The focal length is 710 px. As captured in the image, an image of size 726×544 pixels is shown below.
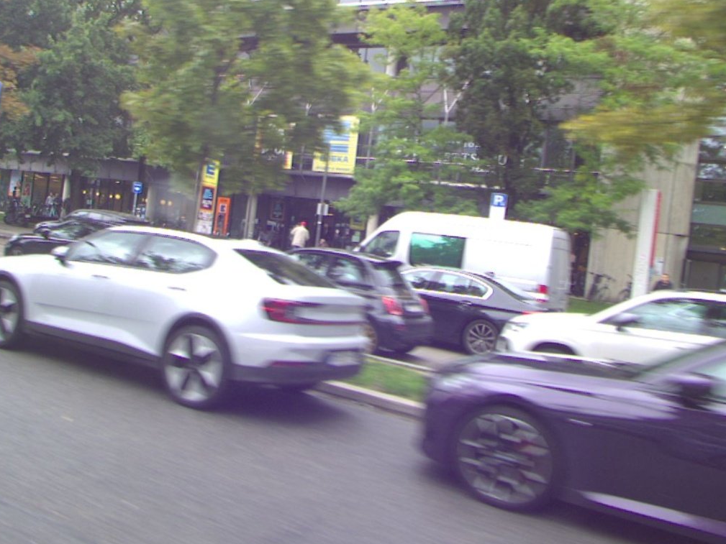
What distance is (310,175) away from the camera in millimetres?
37904

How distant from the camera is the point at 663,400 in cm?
443

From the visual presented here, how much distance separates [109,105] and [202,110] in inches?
867

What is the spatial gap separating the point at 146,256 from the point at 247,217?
34.0m

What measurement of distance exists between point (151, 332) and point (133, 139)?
2735cm

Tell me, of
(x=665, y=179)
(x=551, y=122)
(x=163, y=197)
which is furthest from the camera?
(x=163, y=197)

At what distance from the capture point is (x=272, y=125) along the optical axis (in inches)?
432

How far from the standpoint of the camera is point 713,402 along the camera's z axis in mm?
4338

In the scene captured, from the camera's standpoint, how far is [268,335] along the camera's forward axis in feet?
19.6

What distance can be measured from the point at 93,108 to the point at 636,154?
27.1m

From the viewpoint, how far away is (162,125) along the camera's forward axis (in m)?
9.44

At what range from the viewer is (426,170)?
26.6 m

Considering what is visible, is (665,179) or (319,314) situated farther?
(665,179)

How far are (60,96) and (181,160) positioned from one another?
2146 cm

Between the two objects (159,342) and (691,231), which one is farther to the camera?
(691,231)

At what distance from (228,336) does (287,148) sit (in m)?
5.25

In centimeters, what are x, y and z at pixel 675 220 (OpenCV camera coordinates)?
(1238, -200, 2880)

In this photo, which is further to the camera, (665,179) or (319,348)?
(665,179)

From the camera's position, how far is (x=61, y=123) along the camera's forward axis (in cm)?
2795

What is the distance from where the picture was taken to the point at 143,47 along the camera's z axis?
971cm

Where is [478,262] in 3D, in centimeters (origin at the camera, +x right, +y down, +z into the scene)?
(249, -20, 1569)

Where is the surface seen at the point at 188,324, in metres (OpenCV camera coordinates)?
(-1.60, 0.46, 6.42)

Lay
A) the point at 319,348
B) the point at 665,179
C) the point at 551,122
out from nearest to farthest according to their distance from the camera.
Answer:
1. the point at 319,348
2. the point at 551,122
3. the point at 665,179
